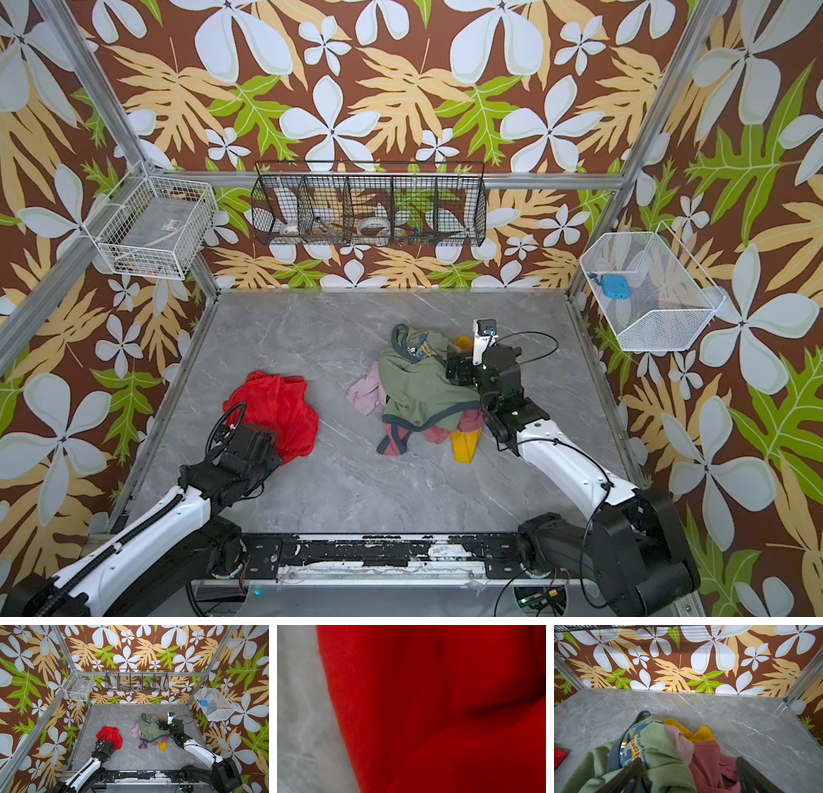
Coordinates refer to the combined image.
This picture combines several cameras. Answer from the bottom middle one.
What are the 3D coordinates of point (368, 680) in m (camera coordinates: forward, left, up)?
(0.092, 0.019, 0.011)

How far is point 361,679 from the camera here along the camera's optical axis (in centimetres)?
9.2

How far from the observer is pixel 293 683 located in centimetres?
9.1

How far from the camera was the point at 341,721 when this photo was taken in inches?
3.60

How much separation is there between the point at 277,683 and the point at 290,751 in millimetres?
27

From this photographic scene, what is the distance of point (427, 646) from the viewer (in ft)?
0.308

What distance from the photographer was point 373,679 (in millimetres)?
92

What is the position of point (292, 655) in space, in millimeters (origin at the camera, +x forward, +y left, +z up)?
(93, 51, 21)

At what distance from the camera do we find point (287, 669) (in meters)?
0.091

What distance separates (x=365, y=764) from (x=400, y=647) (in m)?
0.051

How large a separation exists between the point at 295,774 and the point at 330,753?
16 mm

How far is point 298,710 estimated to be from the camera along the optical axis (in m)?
0.090

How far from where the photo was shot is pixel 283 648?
0.092 metres

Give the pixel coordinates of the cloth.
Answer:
[504,720]
